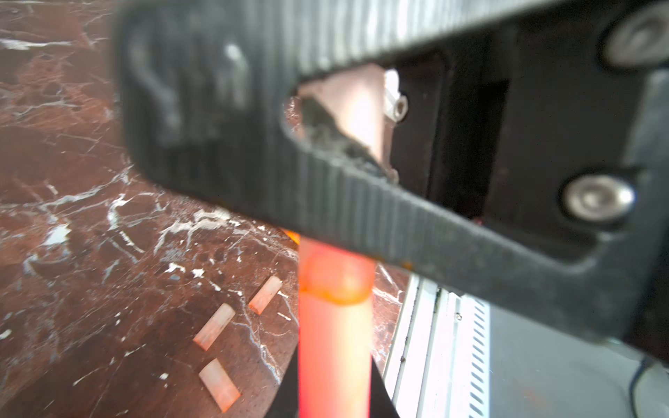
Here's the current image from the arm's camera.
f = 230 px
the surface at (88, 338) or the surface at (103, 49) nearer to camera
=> the surface at (88, 338)
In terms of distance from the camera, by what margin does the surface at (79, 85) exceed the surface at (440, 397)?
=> 0.054 m
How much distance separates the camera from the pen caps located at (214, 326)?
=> 0.214 m
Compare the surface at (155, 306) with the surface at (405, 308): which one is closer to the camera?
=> the surface at (155, 306)
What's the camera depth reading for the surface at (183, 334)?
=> 0.211 m
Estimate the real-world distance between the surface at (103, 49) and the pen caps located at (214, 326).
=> 0.438 m
